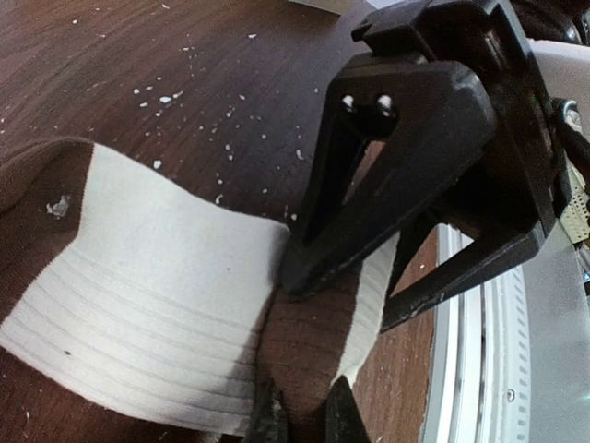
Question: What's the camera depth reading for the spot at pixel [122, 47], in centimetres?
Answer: 13

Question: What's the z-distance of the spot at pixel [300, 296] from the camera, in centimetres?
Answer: 9

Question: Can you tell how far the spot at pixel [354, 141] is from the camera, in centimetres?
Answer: 10

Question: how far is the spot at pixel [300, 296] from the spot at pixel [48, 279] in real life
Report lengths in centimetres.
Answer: 8

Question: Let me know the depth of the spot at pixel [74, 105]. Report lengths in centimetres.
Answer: 10

